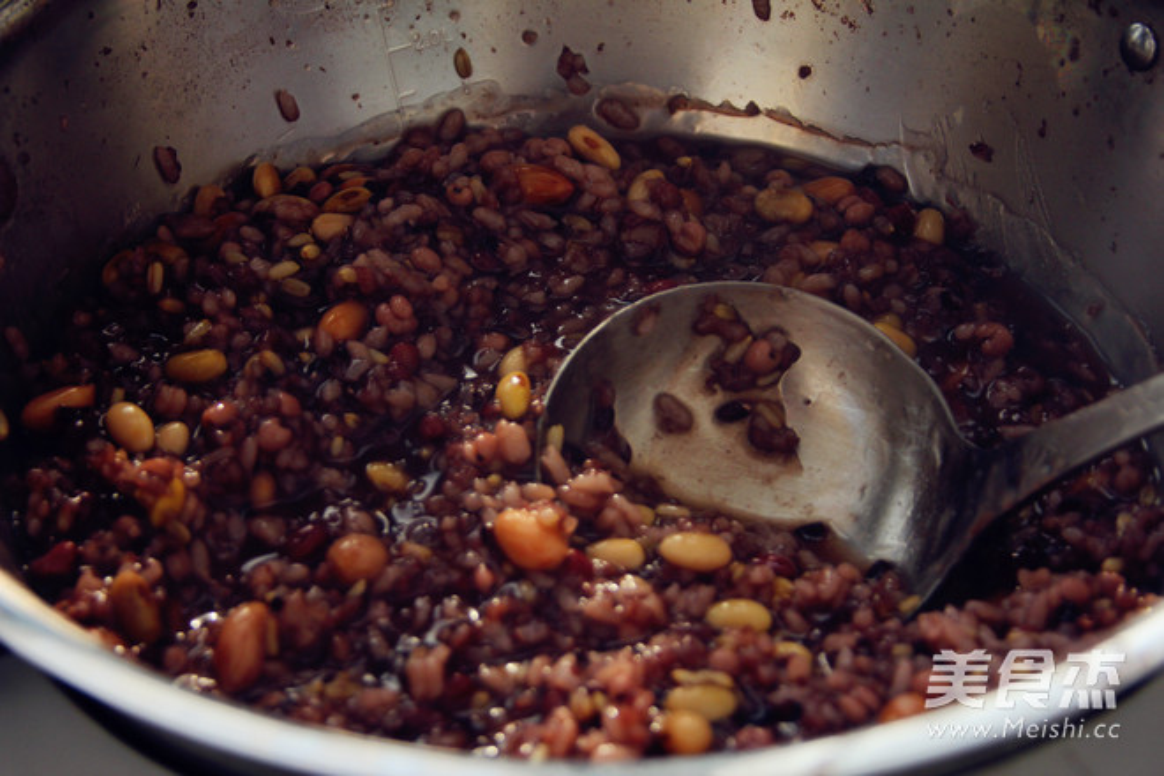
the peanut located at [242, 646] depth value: 289 millimetres
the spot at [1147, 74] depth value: 343 millimetres
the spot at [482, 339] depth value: 353 millimetres
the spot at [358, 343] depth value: 344 millimetres
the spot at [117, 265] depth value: 354 millimetres
